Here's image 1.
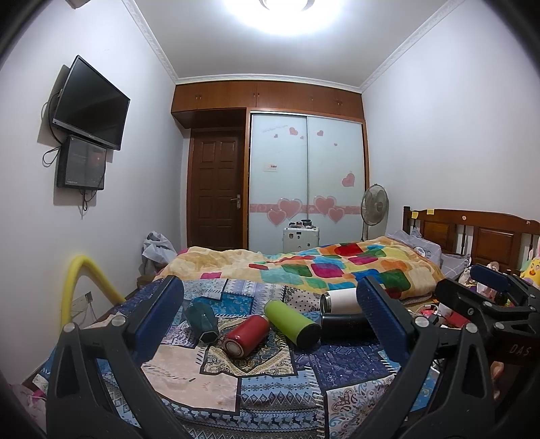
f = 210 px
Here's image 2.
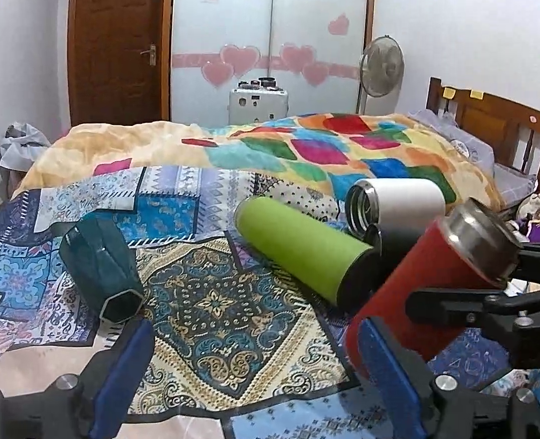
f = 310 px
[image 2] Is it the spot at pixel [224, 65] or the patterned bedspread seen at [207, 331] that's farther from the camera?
the spot at pixel [224, 65]
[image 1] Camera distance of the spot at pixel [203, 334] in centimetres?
37.8 cm
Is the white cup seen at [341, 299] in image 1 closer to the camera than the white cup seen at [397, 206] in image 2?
nope
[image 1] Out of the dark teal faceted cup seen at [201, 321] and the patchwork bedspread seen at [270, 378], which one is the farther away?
the dark teal faceted cup
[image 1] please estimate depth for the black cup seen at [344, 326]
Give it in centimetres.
38.7 cm
